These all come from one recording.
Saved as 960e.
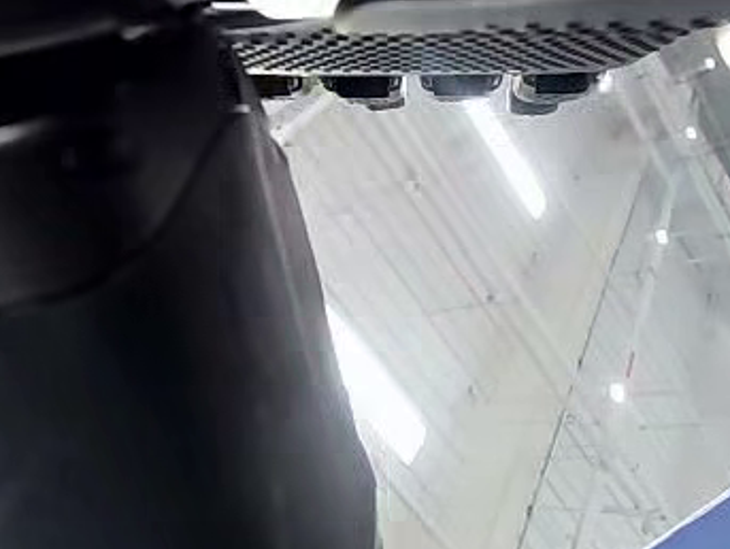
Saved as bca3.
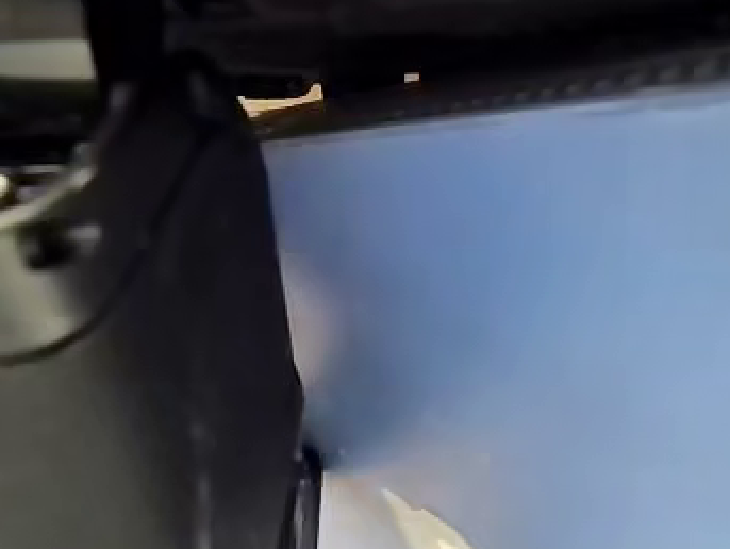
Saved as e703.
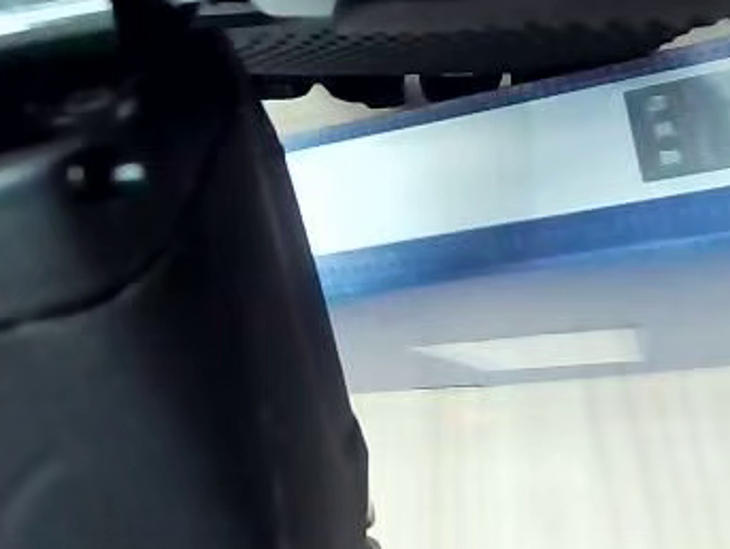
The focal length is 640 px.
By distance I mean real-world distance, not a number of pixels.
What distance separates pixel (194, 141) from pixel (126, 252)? around 1.2 cm
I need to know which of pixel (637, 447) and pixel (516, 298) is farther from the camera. pixel (637, 447)
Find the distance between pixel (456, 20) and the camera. around 6.2 cm
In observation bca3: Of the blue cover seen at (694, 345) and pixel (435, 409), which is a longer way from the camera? pixel (435, 409)
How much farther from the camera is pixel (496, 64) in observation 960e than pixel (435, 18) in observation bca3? 2.9 cm
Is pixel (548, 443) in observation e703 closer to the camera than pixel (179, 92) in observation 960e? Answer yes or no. no
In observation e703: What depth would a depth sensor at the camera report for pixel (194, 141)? around 5.3 cm
